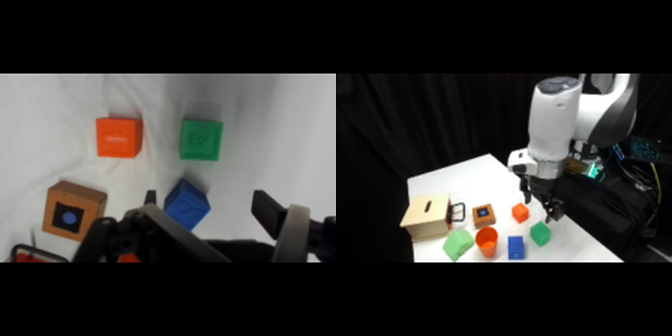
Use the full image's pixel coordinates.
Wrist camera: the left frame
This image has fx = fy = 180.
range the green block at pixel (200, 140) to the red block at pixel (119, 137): 4.5 in
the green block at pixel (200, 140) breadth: 2.2 in
